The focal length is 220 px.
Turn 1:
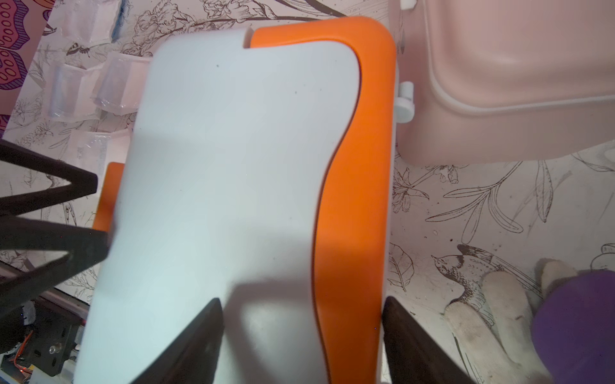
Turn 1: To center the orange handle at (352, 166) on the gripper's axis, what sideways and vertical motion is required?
right by 21 millimetres and up by 54 millimetres
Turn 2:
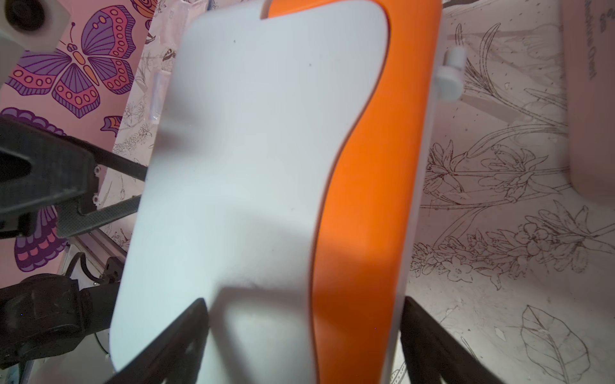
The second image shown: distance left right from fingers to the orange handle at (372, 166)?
right by 24 millimetres
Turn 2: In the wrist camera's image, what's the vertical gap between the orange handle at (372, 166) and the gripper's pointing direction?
up by 61 millimetres
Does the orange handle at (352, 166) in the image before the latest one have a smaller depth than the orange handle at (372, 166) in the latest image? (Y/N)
N
